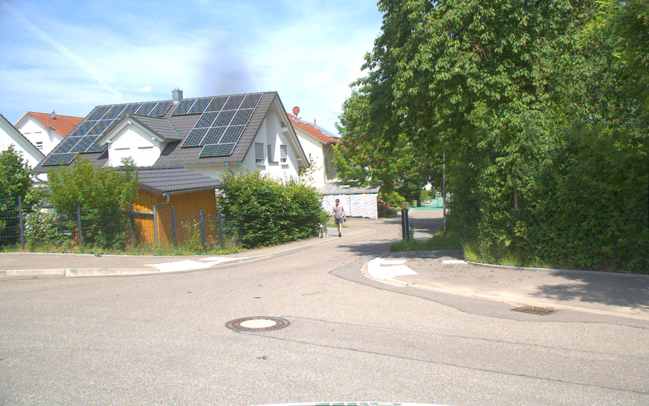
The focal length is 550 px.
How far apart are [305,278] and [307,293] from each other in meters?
1.78

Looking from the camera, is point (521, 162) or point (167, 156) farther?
point (167, 156)

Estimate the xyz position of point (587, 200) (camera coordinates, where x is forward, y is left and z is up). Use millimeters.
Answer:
(9680, -4580, -7)

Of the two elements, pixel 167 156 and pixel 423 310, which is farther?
pixel 167 156

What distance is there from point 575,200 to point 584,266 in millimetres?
1129

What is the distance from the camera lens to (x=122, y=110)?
1340 inches

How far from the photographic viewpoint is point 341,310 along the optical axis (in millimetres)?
7367

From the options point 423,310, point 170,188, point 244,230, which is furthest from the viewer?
point 244,230

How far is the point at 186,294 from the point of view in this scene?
859 centimetres

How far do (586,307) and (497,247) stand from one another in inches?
176

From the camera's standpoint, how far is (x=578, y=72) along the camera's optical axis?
1167 centimetres

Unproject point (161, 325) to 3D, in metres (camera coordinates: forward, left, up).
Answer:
(6.50, 2.00, -1.43)

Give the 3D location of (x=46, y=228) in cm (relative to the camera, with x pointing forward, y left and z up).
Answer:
(1325, 688, -67)

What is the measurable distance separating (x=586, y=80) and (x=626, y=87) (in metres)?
1.90

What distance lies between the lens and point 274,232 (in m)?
21.0

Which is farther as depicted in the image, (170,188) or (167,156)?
(167,156)

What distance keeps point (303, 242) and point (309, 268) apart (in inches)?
380

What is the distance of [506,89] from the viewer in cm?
1150

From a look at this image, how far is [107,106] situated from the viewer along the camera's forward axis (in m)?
35.1

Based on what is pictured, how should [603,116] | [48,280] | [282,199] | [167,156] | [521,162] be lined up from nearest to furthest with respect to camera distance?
[48,280], [521,162], [603,116], [282,199], [167,156]

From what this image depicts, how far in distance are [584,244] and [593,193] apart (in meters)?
0.85

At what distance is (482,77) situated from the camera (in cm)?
1170

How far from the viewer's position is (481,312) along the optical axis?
710 cm
